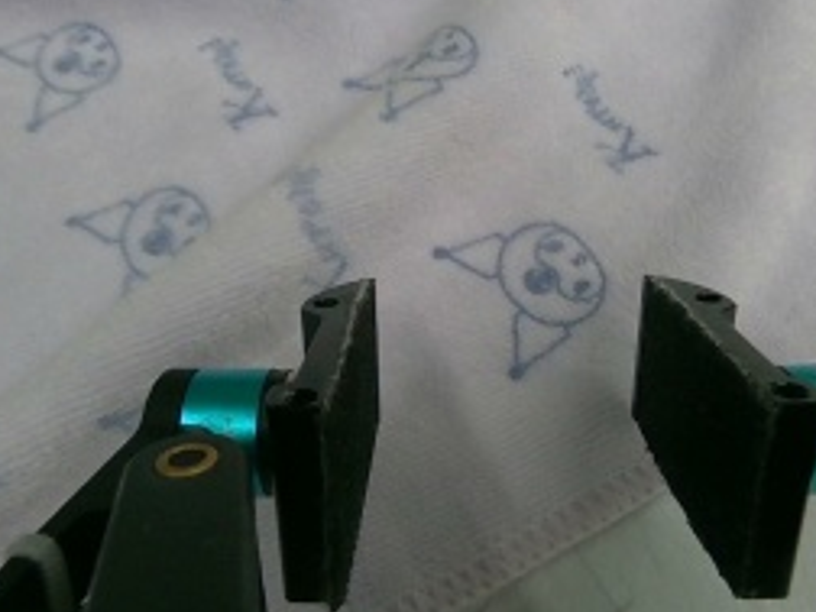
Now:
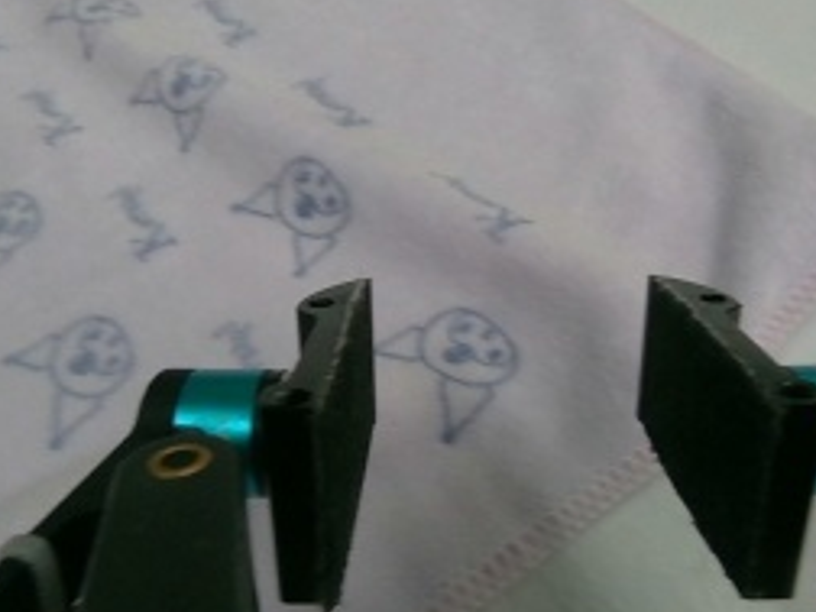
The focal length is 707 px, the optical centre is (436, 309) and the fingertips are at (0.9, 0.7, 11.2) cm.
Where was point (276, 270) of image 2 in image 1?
[388, 163]
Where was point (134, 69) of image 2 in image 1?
out of view
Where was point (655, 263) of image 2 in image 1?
[792, 215]
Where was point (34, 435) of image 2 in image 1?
[96, 316]
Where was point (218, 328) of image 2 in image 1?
[311, 222]
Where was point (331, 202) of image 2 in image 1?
[455, 93]
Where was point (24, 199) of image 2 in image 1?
[100, 34]
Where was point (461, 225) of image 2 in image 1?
[582, 146]
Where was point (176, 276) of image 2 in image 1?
[272, 154]
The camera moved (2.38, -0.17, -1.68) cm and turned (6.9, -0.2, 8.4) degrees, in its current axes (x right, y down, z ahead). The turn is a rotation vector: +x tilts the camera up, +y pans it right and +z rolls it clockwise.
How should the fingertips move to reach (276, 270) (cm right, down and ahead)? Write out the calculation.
Same point in image 1: (388, 163)
Lens distortion: small
With the camera's turn undone = (388, 163) rotated by (-6.9, 0.2, -8.4) degrees = (377, 258)
Disparity in x = 377 - 276 = 101 px
Pixels from centre = 377 - 436 = -59 px
Depth = (focal length * move right - pixels from centre * move ahead) / disparity = (707 * 2.38 - (-59) * (-1.68)) / 101 = (1682.66 - 99.12) / 101 = 1583.54 / 101 = 15.7 cm
Right of the camera = (x - centre x) * depth / focal length = (276 - 436) * 15.7 / 707 = -3.6 cm
Down from the camera = (y - centre y) * depth / focal length = (270 - 309) * 15.7 / 707 = -0.9 cm
From the fingertips = (right, down, depth) - fingertips = (-3.6, -0.9, 15.7) - (0.9, 0.7, 11.2) = (-4.5, -1.6, 4.5) cm
Between the fingers? no
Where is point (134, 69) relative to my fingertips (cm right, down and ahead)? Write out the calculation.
Same point in image 1: out of view, so can't triangulate
Depth by eye: about 19.9 cm
Right of the camera = (x - centre x) * depth / focal length = (134 - 436) * 19.9 / 707 = -8.5 cm
Down from the camera = (y - centre y) * depth / focal length = (69 - 309) * 19.9 / 707 = -6.8 cm
From the fingertips = (right, down, depth) - fingertips = (-8.5, -6.8, 19.9) - (0.9, 0.7, 11.2) = (-9.4, -7.5, 8.7) cm
Between the fingers? no
